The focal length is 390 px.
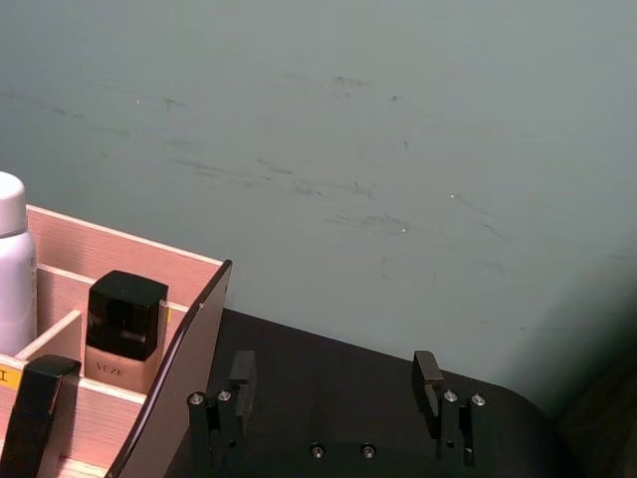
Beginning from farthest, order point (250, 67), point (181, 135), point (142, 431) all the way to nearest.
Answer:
1. point (181, 135)
2. point (250, 67)
3. point (142, 431)

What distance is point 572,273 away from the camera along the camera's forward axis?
0.436 metres

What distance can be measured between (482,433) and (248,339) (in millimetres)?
345

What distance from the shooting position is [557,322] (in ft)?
1.511

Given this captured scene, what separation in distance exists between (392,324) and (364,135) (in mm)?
229

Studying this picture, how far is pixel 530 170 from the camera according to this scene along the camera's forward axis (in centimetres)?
40.0

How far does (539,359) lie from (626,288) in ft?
0.416

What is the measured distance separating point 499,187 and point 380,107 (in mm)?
151

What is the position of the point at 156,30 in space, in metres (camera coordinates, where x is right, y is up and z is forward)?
(-0.158, 0.207, 0.385)

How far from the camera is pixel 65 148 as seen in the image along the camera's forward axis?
440mm

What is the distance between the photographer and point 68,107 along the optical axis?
1.385ft

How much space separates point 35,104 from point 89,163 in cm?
8.1

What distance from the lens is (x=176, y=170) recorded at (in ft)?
1.433

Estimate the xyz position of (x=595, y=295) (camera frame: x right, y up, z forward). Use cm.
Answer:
(31.9, -6.4, 44.3)

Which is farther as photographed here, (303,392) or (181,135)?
(181,135)

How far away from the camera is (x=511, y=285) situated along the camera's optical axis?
449 millimetres

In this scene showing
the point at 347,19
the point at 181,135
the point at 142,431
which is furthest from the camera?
the point at 181,135

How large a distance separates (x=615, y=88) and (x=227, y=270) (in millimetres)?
392

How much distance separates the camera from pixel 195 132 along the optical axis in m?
0.419

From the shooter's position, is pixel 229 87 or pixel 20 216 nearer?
pixel 20 216

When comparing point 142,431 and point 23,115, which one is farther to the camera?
point 23,115

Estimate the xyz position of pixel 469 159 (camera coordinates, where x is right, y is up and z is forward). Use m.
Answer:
(0.158, 0.082, 0.402)

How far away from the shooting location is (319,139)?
409 mm
